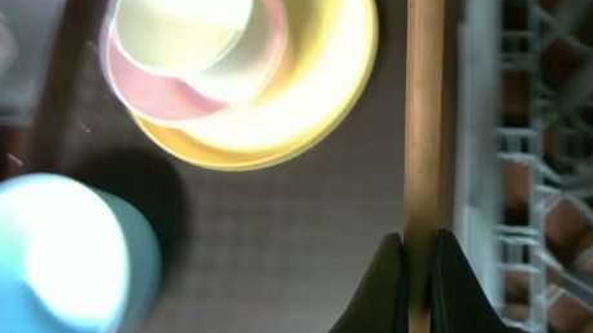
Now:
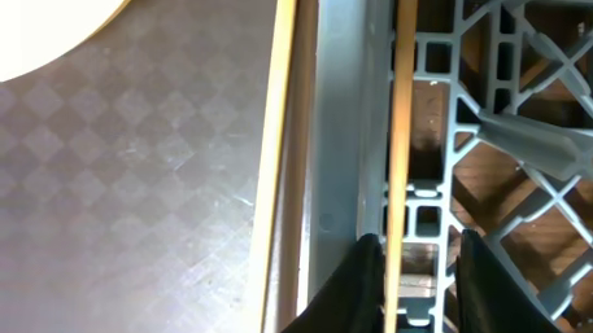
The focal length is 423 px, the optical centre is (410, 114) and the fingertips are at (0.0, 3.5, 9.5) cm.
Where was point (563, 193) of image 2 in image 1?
out of view
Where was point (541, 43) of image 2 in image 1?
out of view
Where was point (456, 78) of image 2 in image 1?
[538, 156]
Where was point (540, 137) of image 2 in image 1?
out of view
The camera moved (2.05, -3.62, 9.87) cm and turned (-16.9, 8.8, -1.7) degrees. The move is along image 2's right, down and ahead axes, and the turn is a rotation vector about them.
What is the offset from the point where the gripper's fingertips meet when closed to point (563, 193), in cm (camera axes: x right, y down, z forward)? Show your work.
In image 1: out of view, so can't triangulate
Depth by eye ≈ 17.3 cm
Right of the camera = (x - centre x) · depth / focal length = (563 - 410) · 17.3 / 423 = 6.3 cm
Down from the camera = (y - centre y) · depth / focal length = (193 - 114) · 17.3 / 423 = 3.2 cm
From the fingertips = (right, down, depth) - fingertips = (6.3, 3.2, 17.3) - (0.0, 3.5, 9.5) = (6.3, -0.3, 7.8) cm
Would closing now pinch that exact spot? no
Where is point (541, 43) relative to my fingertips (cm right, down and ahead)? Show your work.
In image 1: out of view, so can't triangulate
Depth by eye ≈ 17.2 cm
Right of the camera = (x - centre x) · depth / focal length = (541 - 410) · 17.2 / 423 = 5.3 cm
Down from the camera = (y - centre y) · depth / focal length = (43 - 114) · 17.2 / 423 = -2.9 cm
From the fingertips = (right, down, depth) - fingertips = (5.3, -2.9, 17.2) - (0.0, 3.5, 9.5) = (5.3, -6.4, 7.7) cm
Would closing now pinch that exact spot? no
